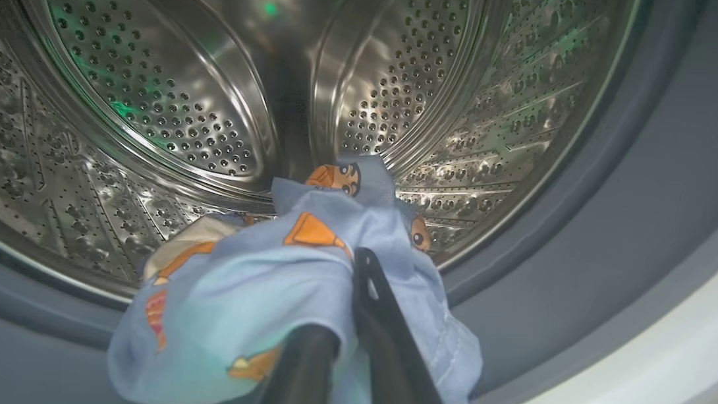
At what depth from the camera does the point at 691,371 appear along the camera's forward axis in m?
0.15

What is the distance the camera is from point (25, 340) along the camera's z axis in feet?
0.42

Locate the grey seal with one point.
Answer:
[597, 233]

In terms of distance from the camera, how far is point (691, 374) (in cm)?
15.2

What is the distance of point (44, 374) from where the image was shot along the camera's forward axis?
12.5 cm

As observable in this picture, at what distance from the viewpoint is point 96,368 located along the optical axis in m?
0.14

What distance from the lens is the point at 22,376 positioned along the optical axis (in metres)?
0.12

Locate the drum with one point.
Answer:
[155, 101]
